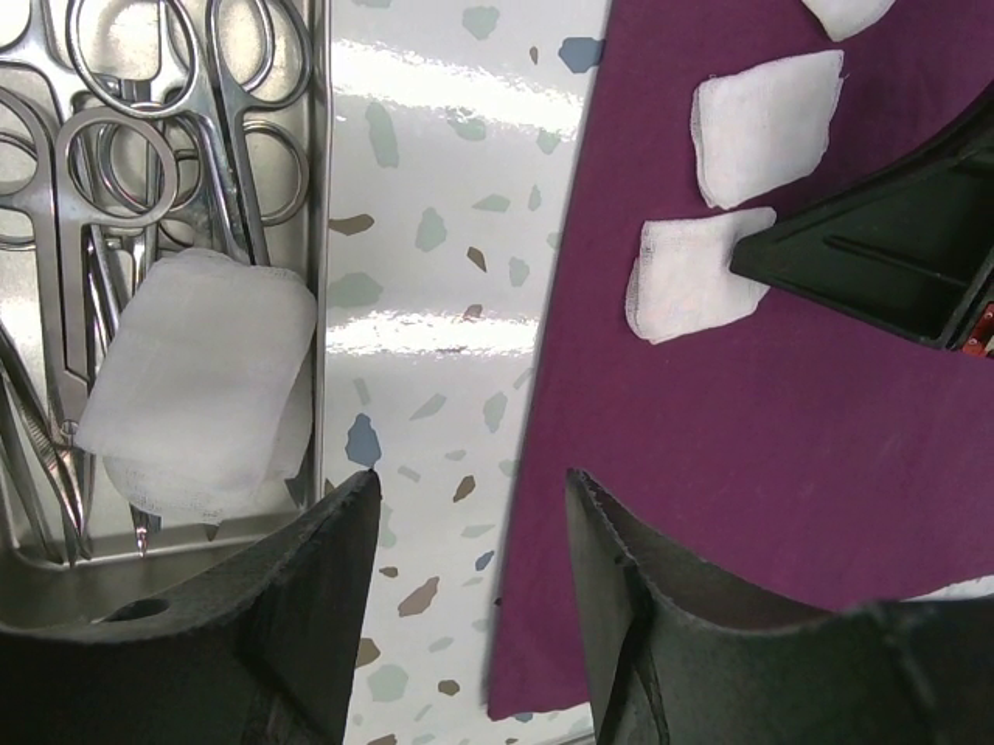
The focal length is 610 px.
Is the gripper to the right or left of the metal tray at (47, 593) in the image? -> Right.
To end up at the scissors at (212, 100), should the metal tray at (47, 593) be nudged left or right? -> Right.
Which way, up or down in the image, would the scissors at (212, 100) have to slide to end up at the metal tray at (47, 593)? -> Down.
